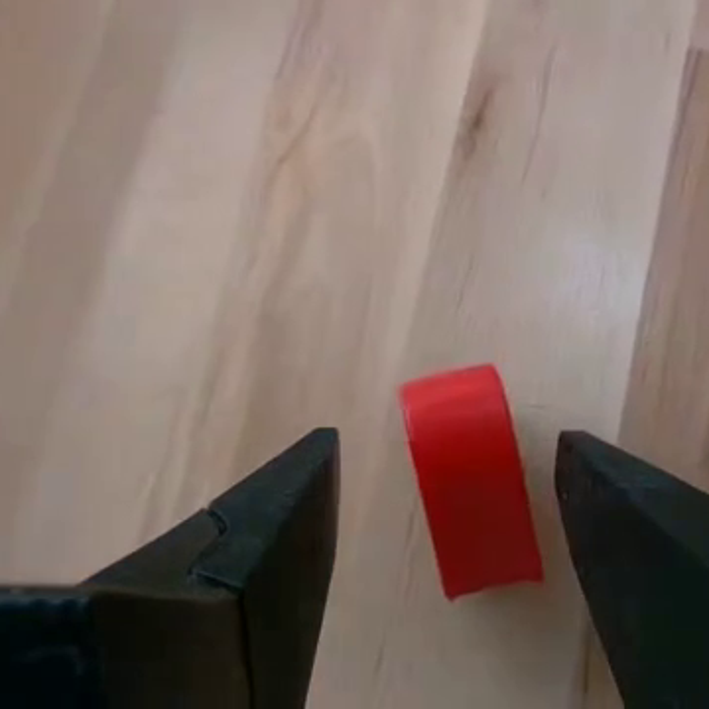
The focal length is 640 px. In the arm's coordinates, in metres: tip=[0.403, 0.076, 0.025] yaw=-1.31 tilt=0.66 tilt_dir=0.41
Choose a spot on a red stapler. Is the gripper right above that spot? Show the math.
Red stapler: pixel (467, 479)
Spot straight below the gripper: (450, 471)
Error right in the picture: about 0.002 m
Error up in the picture: about -0.003 m
Picture right, in the arm's axes = (cos(yaw), sin(yaw)) = (cos(-1.31), sin(-1.31)) = (0.258, -0.966)
Picture up, in the arm's axes = (-sin(yaw), cos(yaw)) = (0.966, 0.258)
Move = error right * picture right + error up * picture up = 0.002 * (0.258, -0.966) + (-0.003) * (0.966, 0.258) = (-0.002, -0.003) m
New position = tip + move = (0.403, 0.076) + (-0.002, -0.003) = (0.401, 0.073) m
Length of the move = sqrt((-0.002)^2 + (-0.003)^2) = 0.004 m
Lined up (within 0.02 m)? 0.004 < 0.02, so yes
